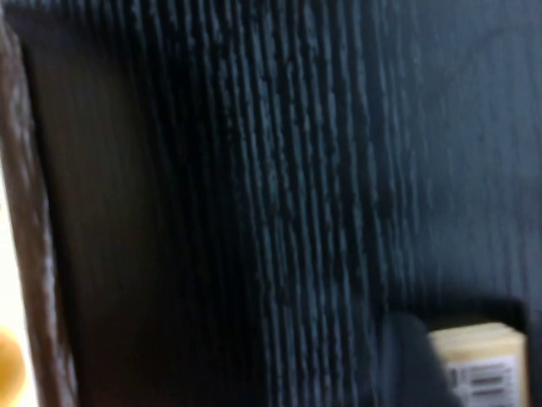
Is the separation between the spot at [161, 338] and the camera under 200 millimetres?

Yep.

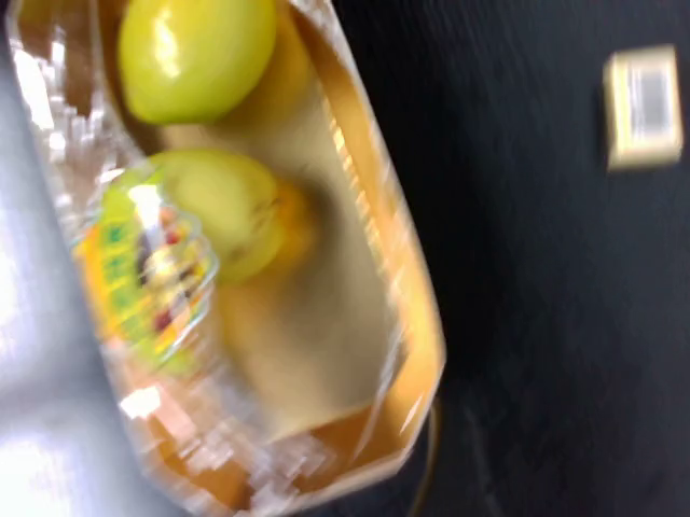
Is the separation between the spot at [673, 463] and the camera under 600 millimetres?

Yep.

